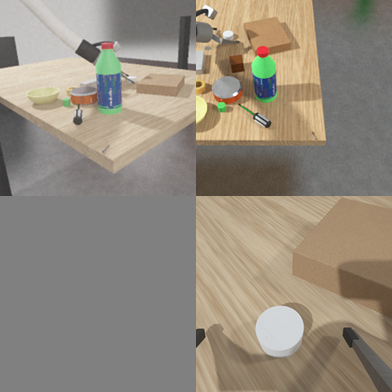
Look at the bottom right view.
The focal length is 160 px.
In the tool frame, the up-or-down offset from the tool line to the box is 5.3 cm up.
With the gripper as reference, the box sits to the right.
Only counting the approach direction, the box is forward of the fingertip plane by 3.1 cm.
